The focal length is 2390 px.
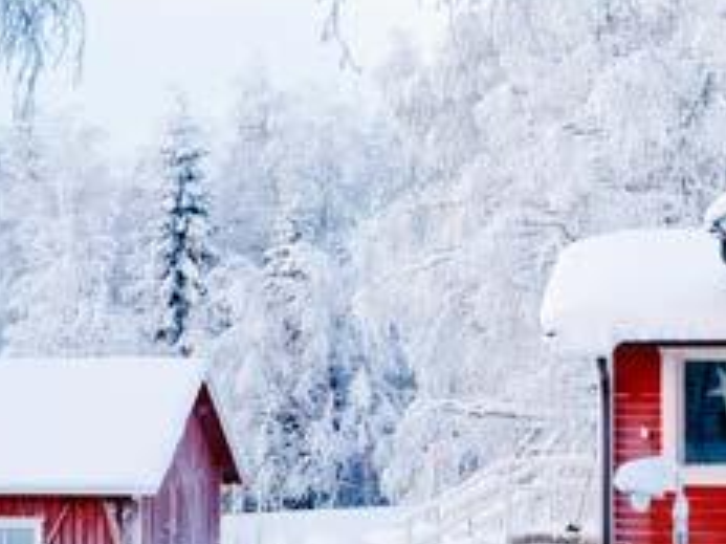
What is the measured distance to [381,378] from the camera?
44.6m

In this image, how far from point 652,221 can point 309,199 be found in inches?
897

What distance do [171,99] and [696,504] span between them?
26591mm

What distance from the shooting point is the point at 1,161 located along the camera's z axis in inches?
2637

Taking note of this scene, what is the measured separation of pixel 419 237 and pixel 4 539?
652 cm

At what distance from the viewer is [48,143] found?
63.5 metres

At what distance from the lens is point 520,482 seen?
28703 mm

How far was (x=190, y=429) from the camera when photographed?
31073 mm

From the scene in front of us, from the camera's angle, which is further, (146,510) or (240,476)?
(240,476)

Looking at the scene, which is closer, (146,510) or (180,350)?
(146,510)

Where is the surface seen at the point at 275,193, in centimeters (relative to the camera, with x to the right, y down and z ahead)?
(-194, -175, 5332)

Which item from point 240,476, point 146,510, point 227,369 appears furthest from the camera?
point 227,369

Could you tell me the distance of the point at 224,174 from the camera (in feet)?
179

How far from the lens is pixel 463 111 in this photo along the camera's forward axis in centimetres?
3071

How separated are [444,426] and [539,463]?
2379mm

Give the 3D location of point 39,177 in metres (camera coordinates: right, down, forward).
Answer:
(-8.16, -2.39, 61.15)

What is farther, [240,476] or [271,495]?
[271,495]

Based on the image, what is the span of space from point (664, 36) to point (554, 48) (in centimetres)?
134

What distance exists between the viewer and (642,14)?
28479 millimetres

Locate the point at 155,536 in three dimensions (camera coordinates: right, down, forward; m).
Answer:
(-2.44, 3.12, 28.61)

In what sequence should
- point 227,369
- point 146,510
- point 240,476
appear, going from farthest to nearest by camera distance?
1. point 227,369
2. point 240,476
3. point 146,510

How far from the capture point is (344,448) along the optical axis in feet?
144

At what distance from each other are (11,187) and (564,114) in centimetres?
3729
